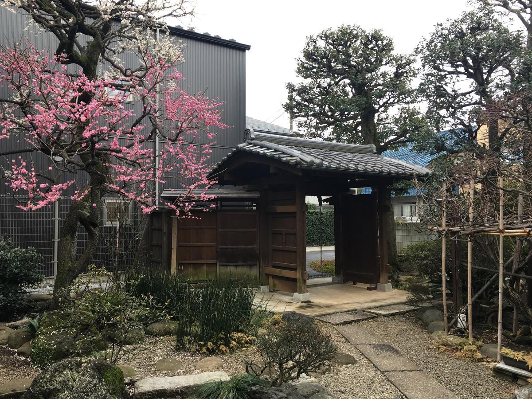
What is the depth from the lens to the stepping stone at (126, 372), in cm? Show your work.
Opposite edges: (117, 365), (135, 375)
Physical size parallel to the image plane ≈ 19.8 cm
Size in the image = √((135 − 117)² + (375 − 365)²) = 21 px
Focal length ≈ 380 px
Depth = focal length × physical size / size in the image = 380 × 19.8 / 21 = 358.3 cm
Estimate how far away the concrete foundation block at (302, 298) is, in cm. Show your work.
Opposite edges: (292, 298), (310, 298)
Physical size parallel to the image plane ≈ 32.4 cm
Size in the image = 310 − 292 = 18 px
Depth = focal length × physical size / size in the image = 380 × 32.4 / 18 = 684.0 cm
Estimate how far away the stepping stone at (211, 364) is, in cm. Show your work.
Opposite edges: (196, 365), (223, 362)
Physical size parallel to the image plane ≈ 27.4 cm
Size in the image = √((223 − 196)² + (365 − 362)²) = 27 px
Depth = focal length × physical size / size in the image = 380 × 27.4 / 27 = 385.6 cm
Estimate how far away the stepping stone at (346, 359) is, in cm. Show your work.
Opposite edges: (335, 358), (357, 361)
Physical size parallel to the image plane ≈ 24.3 cm
Size in the image = √((357 − 335)² + (361 − 358)²) = 22 px
Depth = focal length × physical size / size in the image = 380 × 24.3 / 22 = 419.7 cm
